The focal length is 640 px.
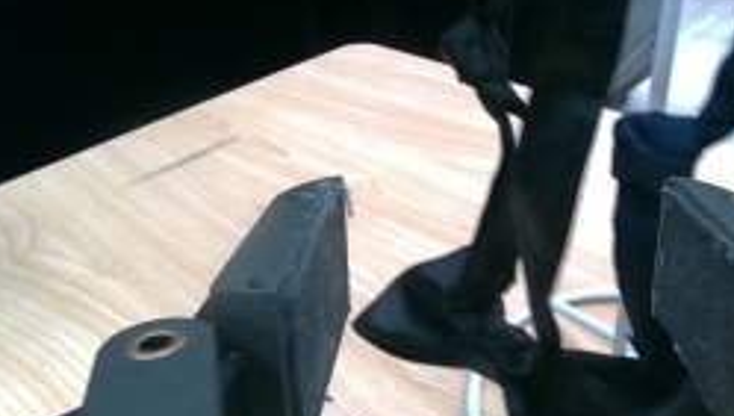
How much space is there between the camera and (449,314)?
17.2cm

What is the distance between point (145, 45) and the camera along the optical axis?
3.805 ft

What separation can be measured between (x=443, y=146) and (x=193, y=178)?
0.169 metres

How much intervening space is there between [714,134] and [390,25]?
4.569ft

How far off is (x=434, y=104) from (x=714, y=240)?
0.435 m

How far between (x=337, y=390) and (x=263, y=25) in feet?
3.762

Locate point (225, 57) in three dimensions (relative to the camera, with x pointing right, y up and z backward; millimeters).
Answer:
(-268, 292, -1282)

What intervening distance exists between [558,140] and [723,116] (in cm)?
2.9

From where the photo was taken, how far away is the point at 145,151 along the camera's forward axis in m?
0.480

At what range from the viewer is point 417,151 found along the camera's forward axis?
442 millimetres

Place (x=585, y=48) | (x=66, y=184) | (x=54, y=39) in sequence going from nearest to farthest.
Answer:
(x=585, y=48), (x=66, y=184), (x=54, y=39)

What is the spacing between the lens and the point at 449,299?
0.173 m

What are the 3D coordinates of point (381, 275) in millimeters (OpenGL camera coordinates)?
(9, -35, -337)

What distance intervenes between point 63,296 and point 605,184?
1.024 feet

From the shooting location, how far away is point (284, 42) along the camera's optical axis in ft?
4.504

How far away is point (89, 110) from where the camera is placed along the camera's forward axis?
1132 mm

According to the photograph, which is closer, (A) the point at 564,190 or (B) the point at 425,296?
(A) the point at 564,190

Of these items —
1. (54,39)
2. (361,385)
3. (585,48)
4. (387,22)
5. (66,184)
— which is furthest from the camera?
(387,22)

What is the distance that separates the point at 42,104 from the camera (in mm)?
1074

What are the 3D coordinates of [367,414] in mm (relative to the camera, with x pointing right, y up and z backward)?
(1, -84, -266)

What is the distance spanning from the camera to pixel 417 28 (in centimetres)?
147.3

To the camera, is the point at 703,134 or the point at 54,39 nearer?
the point at 703,134

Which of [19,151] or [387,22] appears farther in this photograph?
[387,22]
